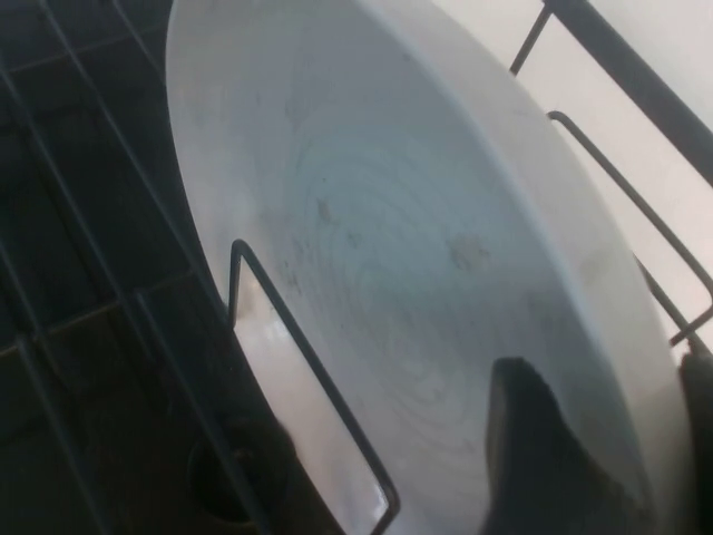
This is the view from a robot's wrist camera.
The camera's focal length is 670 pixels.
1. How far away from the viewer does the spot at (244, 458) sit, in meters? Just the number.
0.25
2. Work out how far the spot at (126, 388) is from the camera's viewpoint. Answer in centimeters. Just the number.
26
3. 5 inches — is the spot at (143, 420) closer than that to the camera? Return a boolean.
False
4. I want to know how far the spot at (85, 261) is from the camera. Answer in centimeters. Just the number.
28
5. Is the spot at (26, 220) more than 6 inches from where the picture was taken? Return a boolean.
True
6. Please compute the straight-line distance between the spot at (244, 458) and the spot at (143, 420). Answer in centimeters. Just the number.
4
